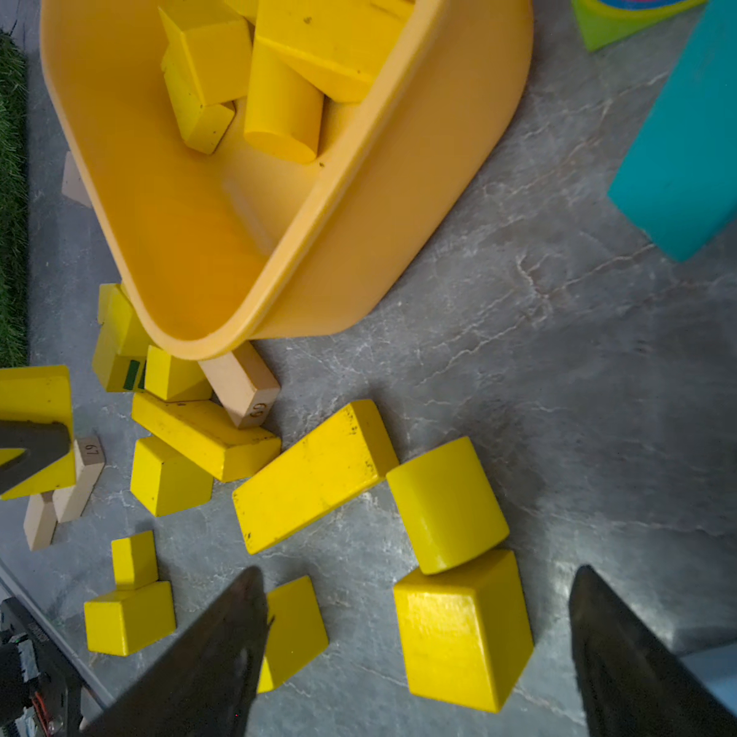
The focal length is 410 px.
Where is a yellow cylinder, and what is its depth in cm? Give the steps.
Location: (445, 505)
Opposite edges: (405, 525), (491, 488)
Size in the image = √((491 − 405)² + (525 − 488)²) = 94 px
Physical size ≈ 2.9 cm
Distance from the camera = focal length × physical size / size in the image = 410 × 2.9 / 94 = 12.6 cm
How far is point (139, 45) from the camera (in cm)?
21.1
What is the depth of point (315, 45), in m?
0.152
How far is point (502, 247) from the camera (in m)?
0.140
